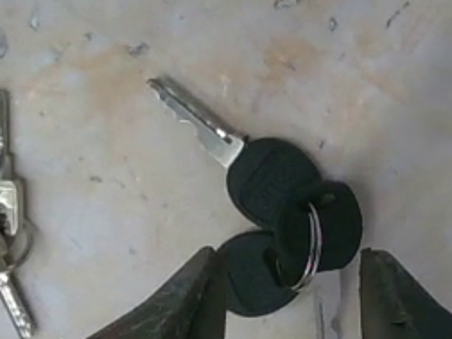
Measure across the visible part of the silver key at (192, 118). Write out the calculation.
Real size ~ 3.0 cm
Edge pixels: (149, 85), (237, 153)
Size in the image = sqrt((237 - 149)**2 + (153 - 85)**2) = 111 px
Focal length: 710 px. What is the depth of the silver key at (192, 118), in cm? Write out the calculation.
Distance = focal length * real size / size in the image = 710 * 3.0 / 111 = 19.2 cm
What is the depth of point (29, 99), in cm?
19.6
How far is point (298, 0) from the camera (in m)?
0.178
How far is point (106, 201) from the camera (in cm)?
19.5
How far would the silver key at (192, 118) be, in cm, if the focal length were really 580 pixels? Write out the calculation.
Distance = focal length * real size / size in the image = 580 * 3.0 / 111 = 15.7 cm
